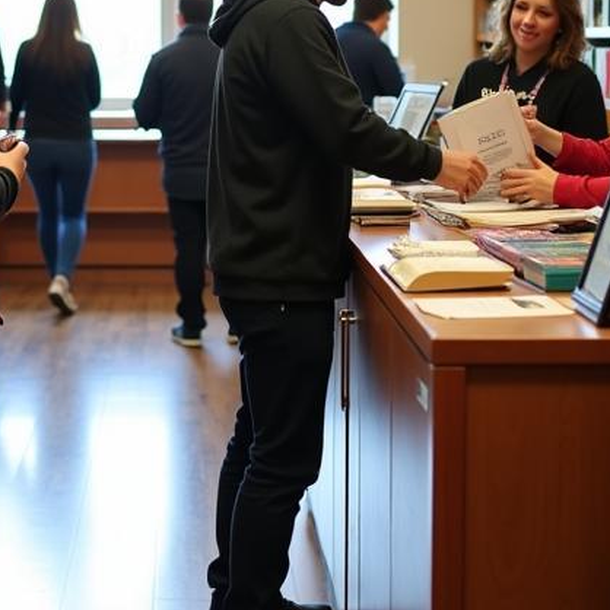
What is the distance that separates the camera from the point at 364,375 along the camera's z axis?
2.68 m

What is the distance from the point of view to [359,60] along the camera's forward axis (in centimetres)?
635

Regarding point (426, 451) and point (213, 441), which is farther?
point (213, 441)

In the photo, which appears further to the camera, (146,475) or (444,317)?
(146,475)

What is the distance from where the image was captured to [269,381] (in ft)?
8.68

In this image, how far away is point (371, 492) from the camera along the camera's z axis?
259 cm

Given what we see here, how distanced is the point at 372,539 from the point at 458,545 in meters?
0.68

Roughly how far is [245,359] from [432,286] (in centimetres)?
56

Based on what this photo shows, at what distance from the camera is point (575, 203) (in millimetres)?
3110

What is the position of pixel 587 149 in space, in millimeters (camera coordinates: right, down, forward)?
(653, -365, 3427)

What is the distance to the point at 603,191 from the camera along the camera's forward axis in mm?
3100

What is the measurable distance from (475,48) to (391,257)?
243 inches

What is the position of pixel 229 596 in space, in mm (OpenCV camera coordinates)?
(-147, 558, 2827)

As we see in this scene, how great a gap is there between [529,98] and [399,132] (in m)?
1.44

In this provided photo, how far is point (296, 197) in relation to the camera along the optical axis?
258cm

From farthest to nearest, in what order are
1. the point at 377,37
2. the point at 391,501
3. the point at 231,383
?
the point at 377,37 > the point at 231,383 > the point at 391,501

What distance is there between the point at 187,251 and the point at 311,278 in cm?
369

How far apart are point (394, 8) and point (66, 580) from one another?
5.51 m

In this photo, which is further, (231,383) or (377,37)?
(377,37)

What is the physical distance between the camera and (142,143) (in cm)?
802

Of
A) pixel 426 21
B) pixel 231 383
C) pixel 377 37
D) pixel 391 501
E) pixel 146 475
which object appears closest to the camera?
pixel 391 501

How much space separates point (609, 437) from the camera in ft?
6.24

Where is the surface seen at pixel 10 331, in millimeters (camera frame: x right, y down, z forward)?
(-1342, 126, 6522)
